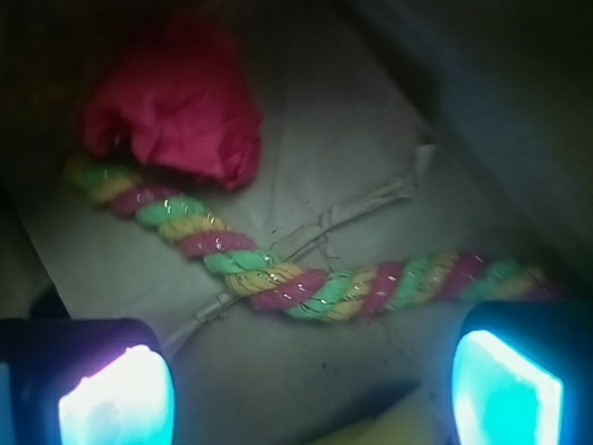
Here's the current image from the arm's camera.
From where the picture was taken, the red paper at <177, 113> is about 4.2in away.
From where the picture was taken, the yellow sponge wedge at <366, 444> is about 5.0in away.
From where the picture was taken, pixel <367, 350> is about 6.1in away.
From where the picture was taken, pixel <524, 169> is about 5.6in away.
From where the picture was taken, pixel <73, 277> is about 5.7in away.
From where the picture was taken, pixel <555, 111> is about 4.7in away.
